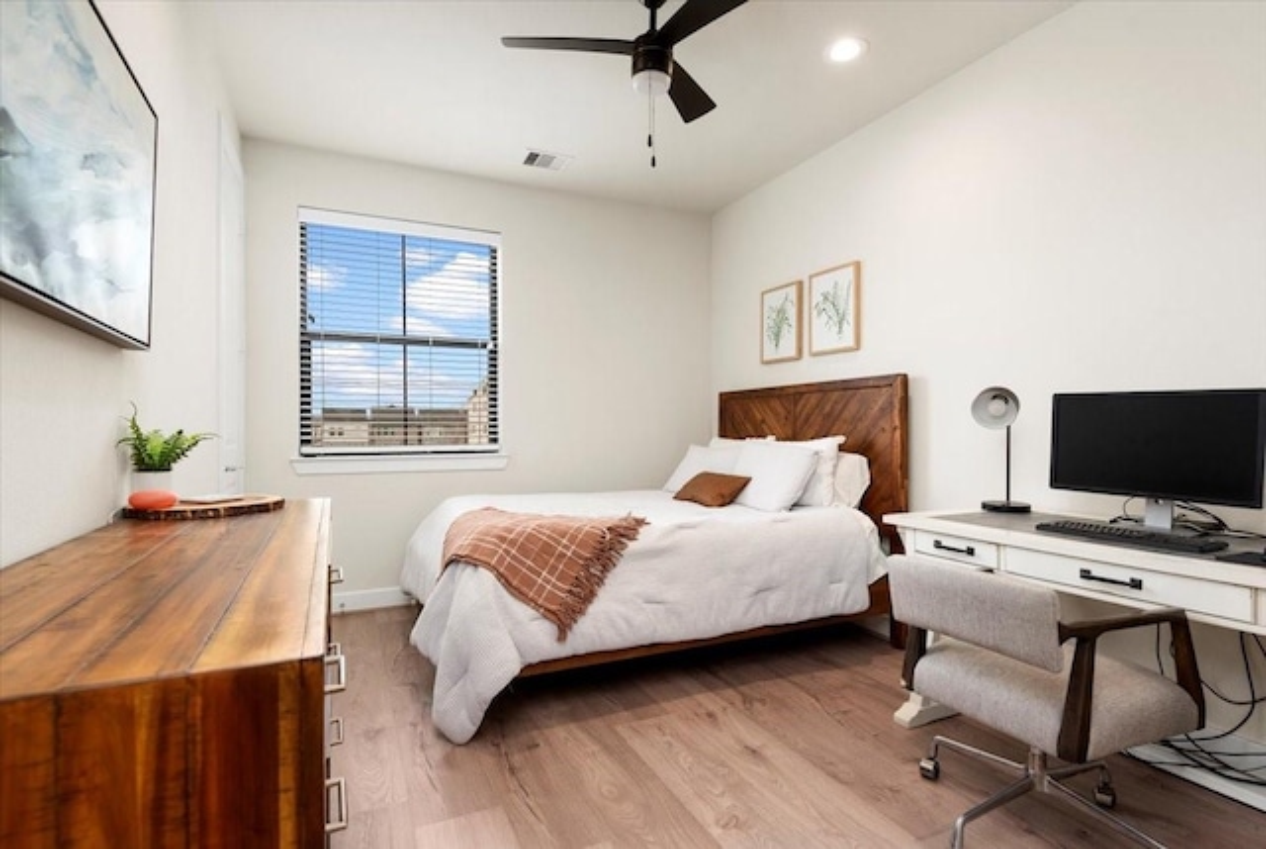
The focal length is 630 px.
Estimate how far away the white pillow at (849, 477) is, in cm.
350.0
